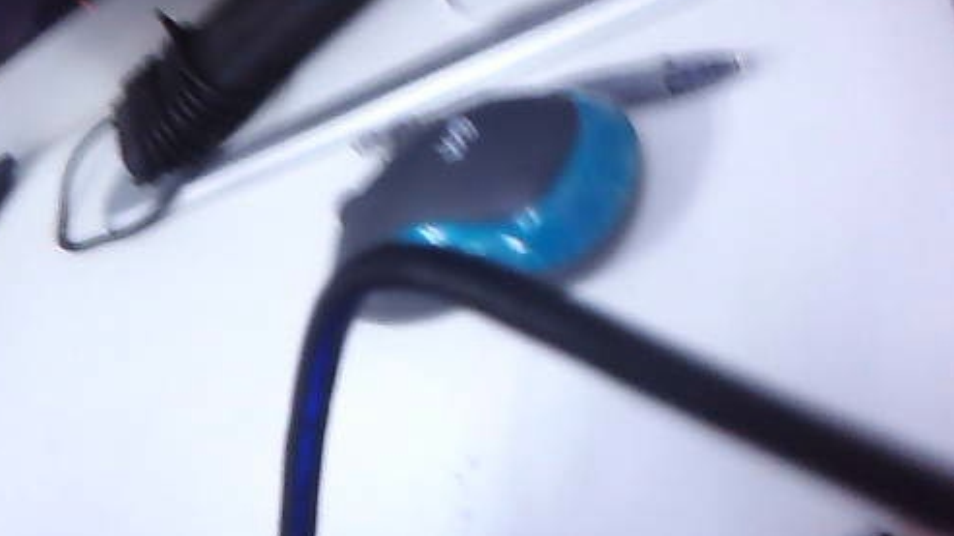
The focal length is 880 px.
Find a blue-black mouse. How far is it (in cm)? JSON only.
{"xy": [521, 182], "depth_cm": 20.5}
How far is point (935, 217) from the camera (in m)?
0.169
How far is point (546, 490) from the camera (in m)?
0.186
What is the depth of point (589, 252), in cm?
22.0
